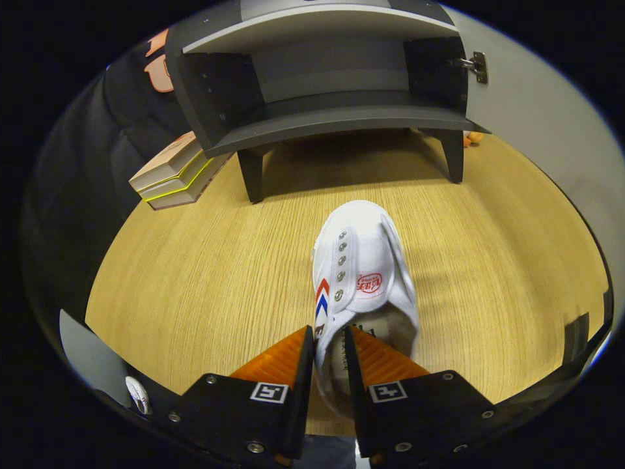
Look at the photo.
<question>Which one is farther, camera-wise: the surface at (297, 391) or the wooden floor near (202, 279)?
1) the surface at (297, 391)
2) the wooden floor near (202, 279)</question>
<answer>2) the wooden floor near (202, 279)</answer>
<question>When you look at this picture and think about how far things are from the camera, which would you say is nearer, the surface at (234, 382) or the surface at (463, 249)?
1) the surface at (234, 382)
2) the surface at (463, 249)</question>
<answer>1) the surface at (234, 382)</answer>
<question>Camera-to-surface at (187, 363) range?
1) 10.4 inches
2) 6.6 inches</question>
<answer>2) 6.6 inches</answer>
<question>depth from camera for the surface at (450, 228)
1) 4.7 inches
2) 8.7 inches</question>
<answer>2) 8.7 inches</answer>
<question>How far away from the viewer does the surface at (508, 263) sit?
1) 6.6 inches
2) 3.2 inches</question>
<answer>1) 6.6 inches</answer>
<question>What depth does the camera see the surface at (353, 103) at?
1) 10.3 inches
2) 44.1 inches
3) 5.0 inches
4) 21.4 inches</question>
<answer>1) 10.3 inches</answer>
